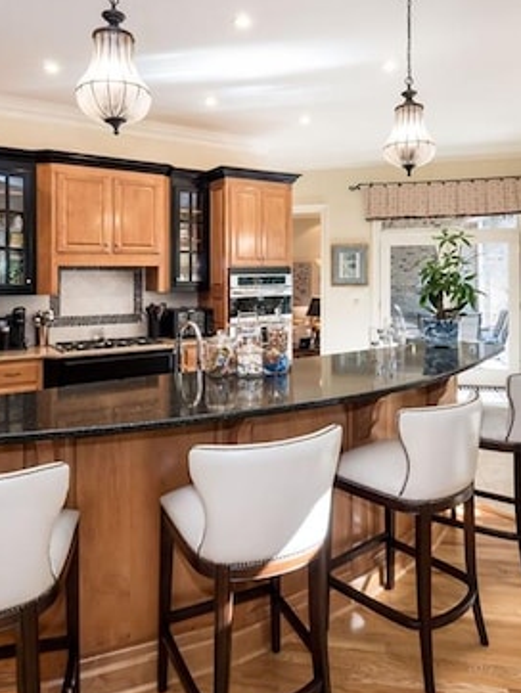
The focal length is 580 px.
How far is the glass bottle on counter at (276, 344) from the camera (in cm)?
256.1
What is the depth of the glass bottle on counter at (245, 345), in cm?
252.0
